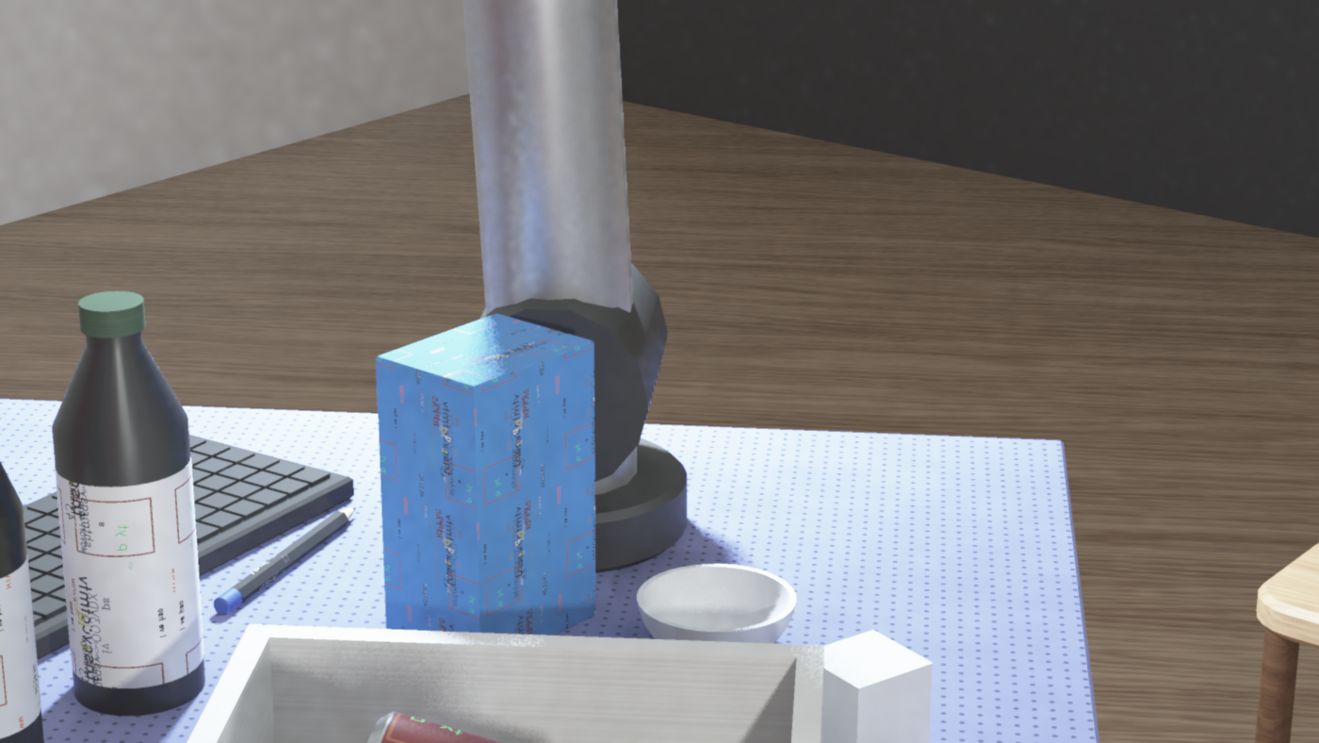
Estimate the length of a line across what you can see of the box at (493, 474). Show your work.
Actual size ≈ 10.9 cm
Edges: (380, 475), (593, 474)
Size in the image = √((593 − 380)² + (475 − 474)²) = 213 px
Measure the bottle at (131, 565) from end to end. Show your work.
Actual size ≈ 20.6 cm
Edges: (109, 291), (143, 715)
Size in the image = √((143 − 109)² + (715 − 291)²) = 425 px
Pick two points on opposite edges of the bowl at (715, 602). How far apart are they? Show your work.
Actual size ≈ 8.0 cm
Edges: (637, 599), (794, 605)
Size in the image = √((794 − 637)² + (605 − 599)²) = 157 px
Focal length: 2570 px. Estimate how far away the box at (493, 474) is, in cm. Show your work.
Distance = focal length × actual size / size in the image = 2570 × 10.9 / 213 = 131.5 cm
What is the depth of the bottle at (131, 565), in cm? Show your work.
Distance = focal length × actual size / size in the image = 2570 × 20.6 / 425 = 124.6 cm
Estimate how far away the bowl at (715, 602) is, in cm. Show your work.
Distance = focal length × actual size / size in the image = 2570 × 8.0 / 157 = 131.0 cm
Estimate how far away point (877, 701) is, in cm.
117.8
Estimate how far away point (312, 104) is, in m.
5.139
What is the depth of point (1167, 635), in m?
3.035
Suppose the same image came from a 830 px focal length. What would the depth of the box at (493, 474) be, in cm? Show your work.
Distance = focal length × actual size / size in the image = 830 × 10.9 / 213 = 42.5 cm
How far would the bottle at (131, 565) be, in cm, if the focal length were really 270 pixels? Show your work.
Distance = focal length × actual size / size in the image = 270 × 20.6 / 425 = 13.1 cm
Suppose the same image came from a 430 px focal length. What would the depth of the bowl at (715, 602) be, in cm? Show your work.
Distance = focal length × actual size / size in the image = 430 × 8.0 / 157 = 21.9 cm
